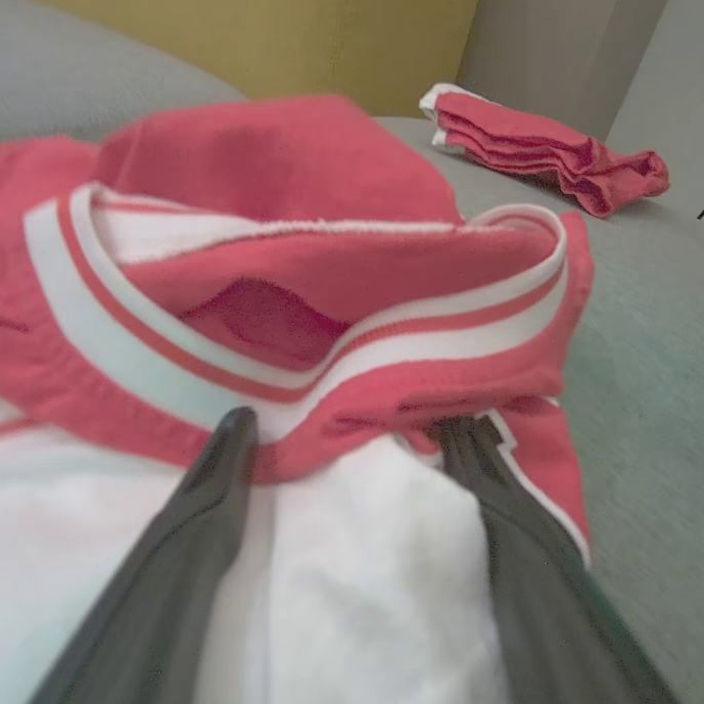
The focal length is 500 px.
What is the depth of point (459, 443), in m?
0.096
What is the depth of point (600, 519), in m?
0.162
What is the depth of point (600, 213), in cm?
36.5
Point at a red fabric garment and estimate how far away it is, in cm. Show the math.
Pixel: (514, 142)
Edges: (432, 120), (657, 194)
Span in pixels = sqrt((657 - 432)^2 + (194 - 120)^2) = 237 px
Actual span: about 18.5 cm
Distance = focal length * actual span / span in pixels = 500 * 18.5 / 237 = 39.0 cm
